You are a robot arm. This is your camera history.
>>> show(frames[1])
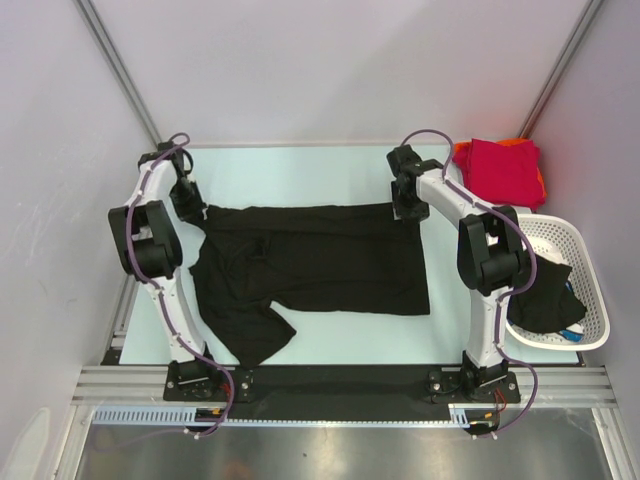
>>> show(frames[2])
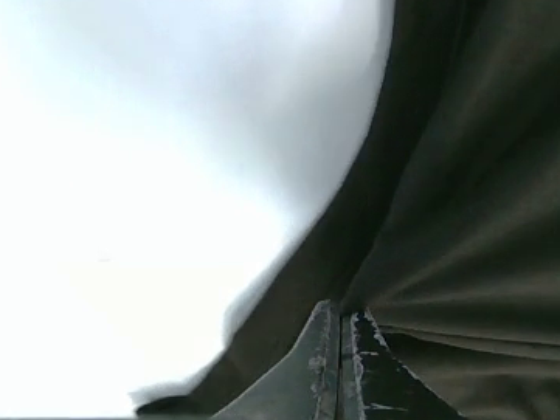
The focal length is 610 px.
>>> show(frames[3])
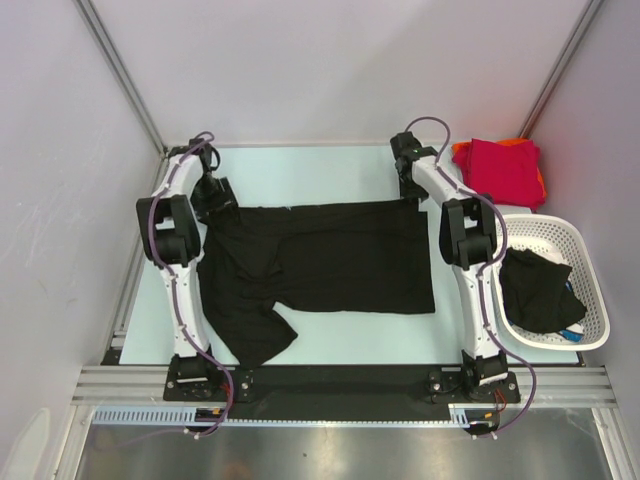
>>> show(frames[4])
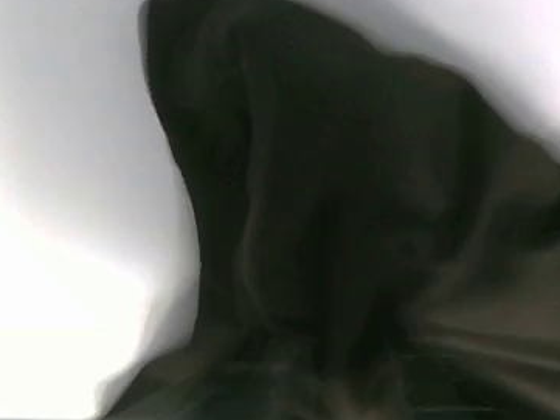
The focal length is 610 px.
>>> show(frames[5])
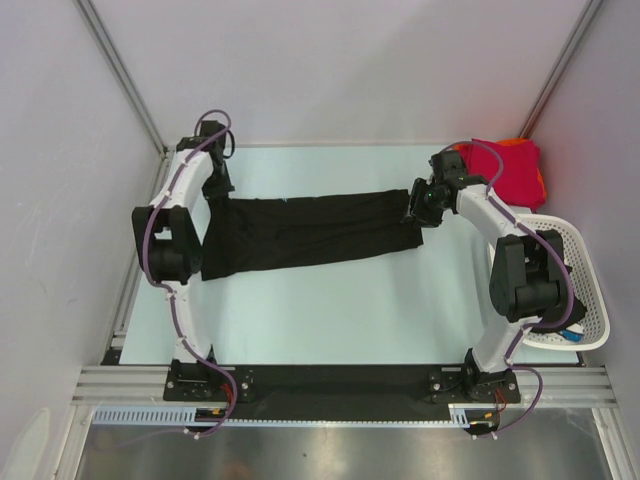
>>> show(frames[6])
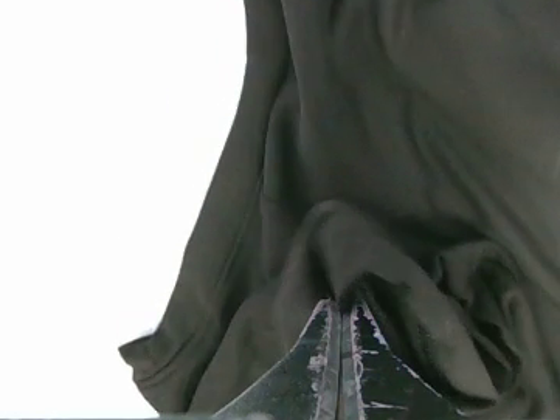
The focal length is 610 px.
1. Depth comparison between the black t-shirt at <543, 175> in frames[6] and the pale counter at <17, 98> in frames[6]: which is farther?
pale counter
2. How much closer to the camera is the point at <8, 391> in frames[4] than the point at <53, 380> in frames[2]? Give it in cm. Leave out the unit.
3.3
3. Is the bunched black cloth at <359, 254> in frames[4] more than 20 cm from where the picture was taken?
No
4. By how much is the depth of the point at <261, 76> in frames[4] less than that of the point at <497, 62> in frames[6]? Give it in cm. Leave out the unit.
8.0
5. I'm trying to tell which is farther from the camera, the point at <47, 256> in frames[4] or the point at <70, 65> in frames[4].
point at <47, 256> in frames[4]
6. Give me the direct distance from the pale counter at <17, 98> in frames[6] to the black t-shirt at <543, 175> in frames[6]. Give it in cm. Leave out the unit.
19.6
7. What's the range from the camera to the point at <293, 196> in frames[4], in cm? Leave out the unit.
11.4
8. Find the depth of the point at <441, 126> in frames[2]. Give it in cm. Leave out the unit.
15.3
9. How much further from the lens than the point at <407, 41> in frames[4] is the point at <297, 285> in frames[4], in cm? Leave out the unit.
2.8
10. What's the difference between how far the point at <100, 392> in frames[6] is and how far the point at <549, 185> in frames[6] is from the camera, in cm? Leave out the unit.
10.8
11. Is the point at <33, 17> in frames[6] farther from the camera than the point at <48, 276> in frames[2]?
Yes
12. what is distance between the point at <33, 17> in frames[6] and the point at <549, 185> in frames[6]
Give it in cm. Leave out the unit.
19.0
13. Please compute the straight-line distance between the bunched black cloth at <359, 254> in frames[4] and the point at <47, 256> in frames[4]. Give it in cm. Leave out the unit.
7.3
